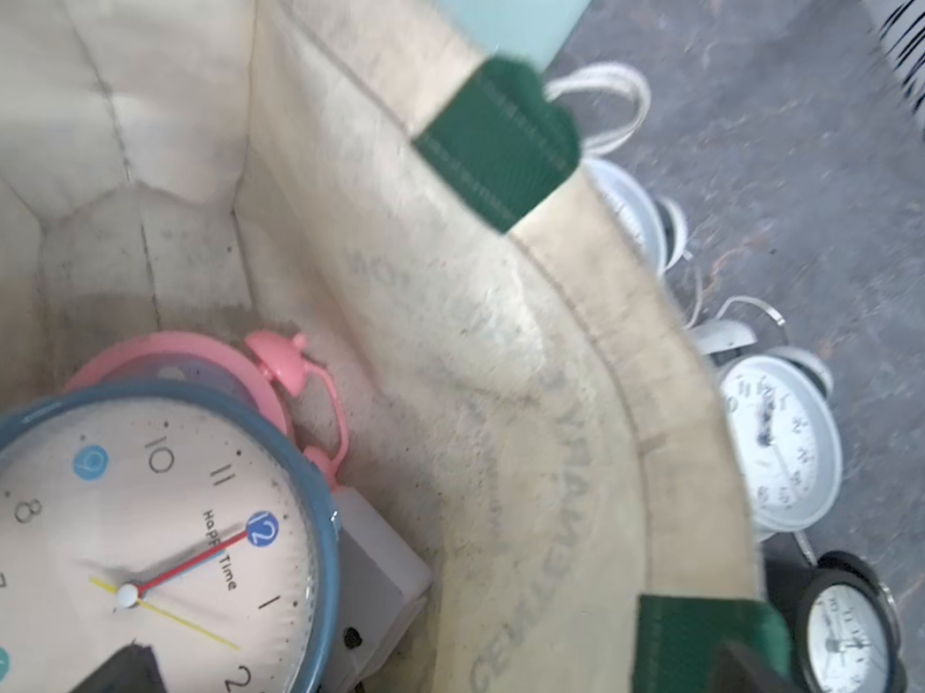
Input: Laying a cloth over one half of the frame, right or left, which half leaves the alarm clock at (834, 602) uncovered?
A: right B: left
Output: B: left
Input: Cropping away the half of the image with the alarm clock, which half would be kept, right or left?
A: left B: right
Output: A: left
